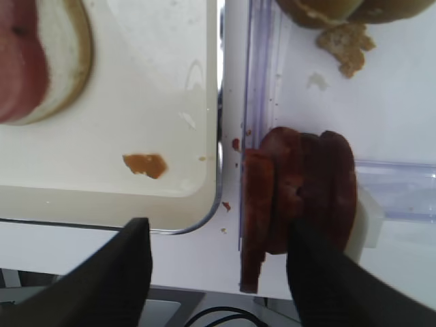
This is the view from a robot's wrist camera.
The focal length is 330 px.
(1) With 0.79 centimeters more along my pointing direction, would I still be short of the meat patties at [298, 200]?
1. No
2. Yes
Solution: 2
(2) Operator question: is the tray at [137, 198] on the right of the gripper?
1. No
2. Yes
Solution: 1
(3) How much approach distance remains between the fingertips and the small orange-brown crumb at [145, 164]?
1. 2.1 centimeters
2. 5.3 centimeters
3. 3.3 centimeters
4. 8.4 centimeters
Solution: 4
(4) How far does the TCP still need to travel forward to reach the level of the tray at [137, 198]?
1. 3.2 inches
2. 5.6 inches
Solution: 1
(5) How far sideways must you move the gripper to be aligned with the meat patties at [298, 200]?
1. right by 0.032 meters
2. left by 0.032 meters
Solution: 1
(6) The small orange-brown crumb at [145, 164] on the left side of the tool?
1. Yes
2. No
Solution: 1
